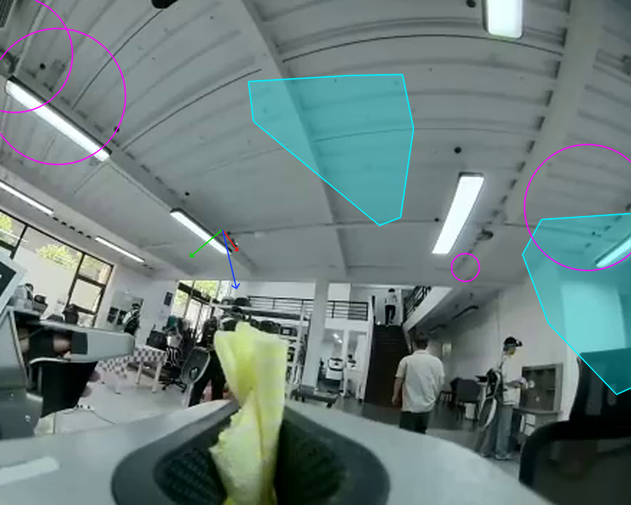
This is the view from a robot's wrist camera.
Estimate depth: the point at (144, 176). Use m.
Approx. 2.04 metres.
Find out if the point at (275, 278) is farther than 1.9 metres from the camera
Yes.
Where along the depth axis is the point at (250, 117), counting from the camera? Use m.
Approx. 1.66 metres.
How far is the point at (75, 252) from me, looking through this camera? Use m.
Approx. 3.18 metres.
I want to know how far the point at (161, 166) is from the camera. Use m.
Approx. 2.05 metres.
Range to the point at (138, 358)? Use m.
Approx. 2.27 metres.
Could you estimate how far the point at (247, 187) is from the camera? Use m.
Approx. 2.44 metres.
